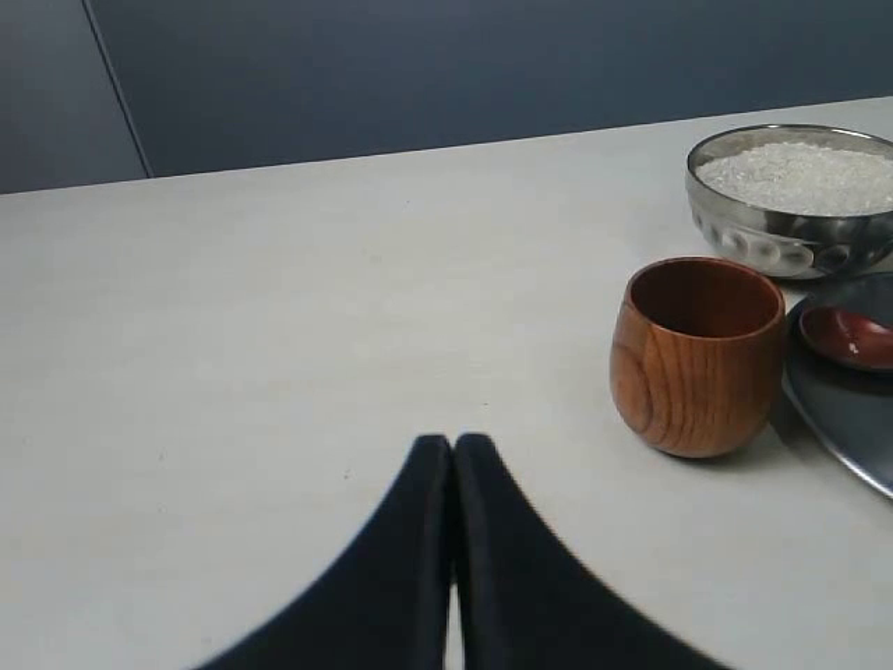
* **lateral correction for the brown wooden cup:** right
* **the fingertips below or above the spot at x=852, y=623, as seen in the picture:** above
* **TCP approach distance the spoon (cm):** 24.9
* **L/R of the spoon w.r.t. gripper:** right
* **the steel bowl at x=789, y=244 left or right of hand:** right
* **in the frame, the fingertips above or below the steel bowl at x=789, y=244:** below
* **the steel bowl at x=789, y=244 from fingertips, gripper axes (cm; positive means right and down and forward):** [19.5, 3.5, 28.1]
